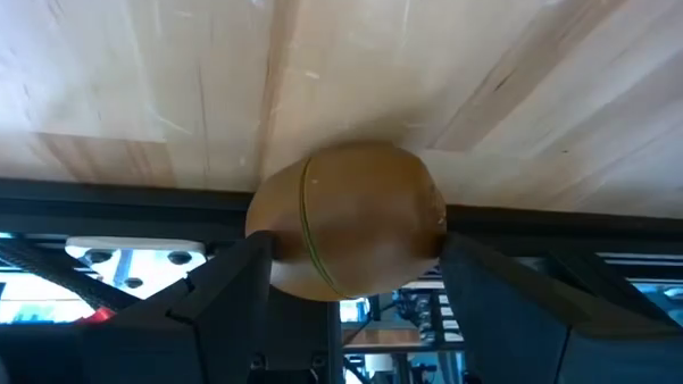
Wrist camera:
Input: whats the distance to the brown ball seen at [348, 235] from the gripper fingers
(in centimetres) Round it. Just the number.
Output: 1
